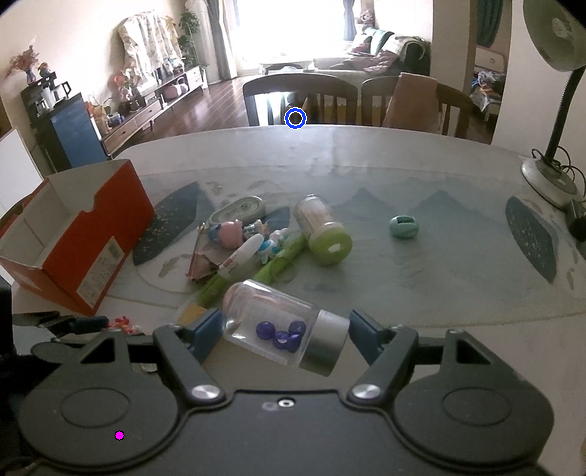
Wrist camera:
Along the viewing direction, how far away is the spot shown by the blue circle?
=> 2.37 m
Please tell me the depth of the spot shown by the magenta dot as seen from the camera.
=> 0.04 m
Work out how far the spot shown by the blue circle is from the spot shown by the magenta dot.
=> 2.67 m
